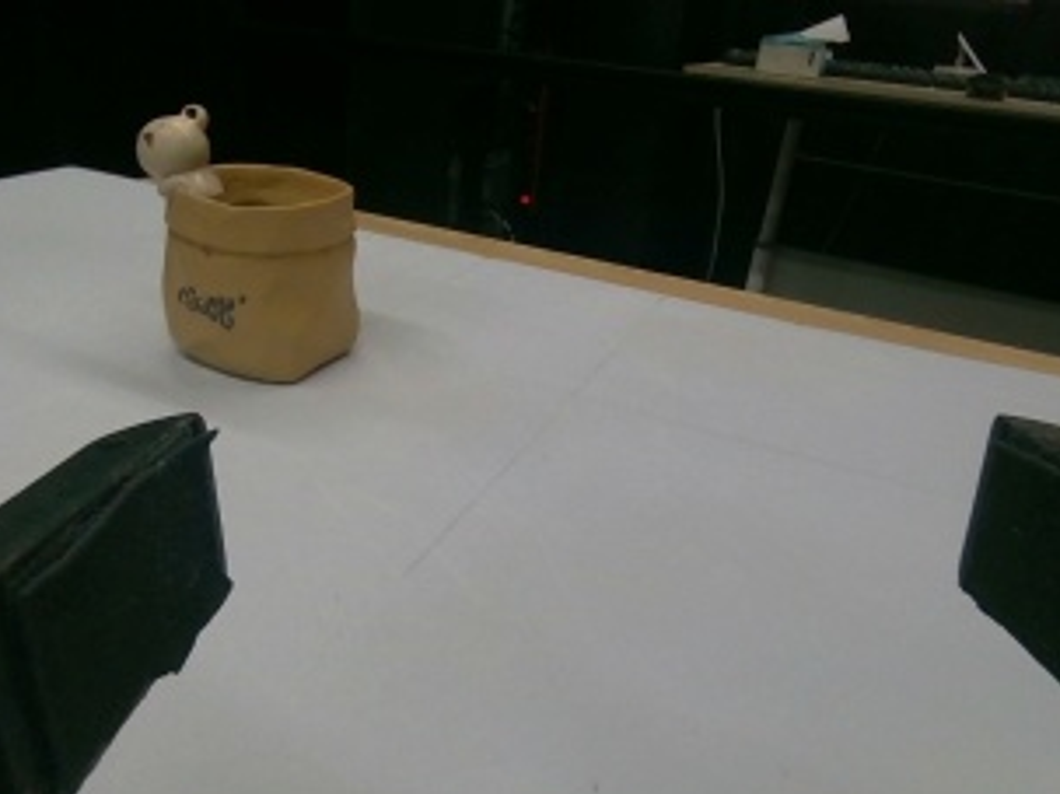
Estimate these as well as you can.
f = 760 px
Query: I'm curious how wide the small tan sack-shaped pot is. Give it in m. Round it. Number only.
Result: 0.08
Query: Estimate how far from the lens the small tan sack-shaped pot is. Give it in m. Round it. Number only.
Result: 0.30
